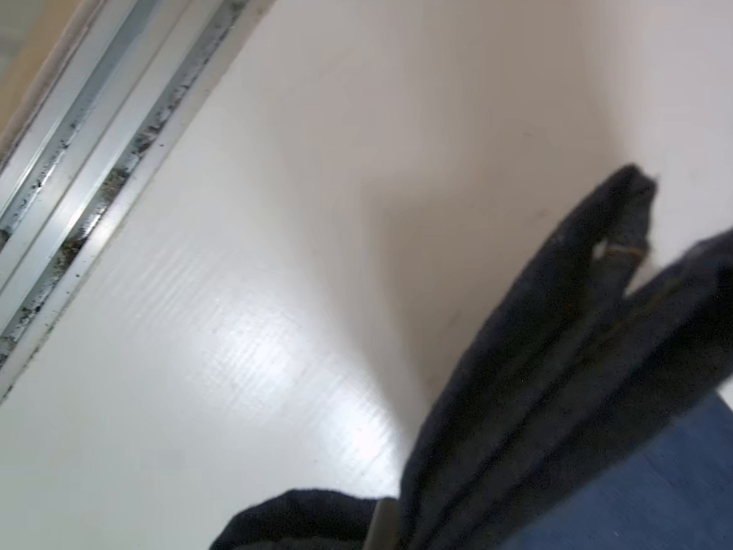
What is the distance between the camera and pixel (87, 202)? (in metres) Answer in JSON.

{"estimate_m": 0.224}

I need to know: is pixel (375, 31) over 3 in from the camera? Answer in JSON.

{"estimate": true}

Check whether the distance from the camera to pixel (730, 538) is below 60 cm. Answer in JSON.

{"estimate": true}

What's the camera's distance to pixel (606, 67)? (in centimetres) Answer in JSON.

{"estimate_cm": 18.1}

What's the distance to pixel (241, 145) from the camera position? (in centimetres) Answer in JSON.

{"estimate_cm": 19.4}

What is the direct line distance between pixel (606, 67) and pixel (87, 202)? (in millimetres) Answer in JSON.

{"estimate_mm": 253}

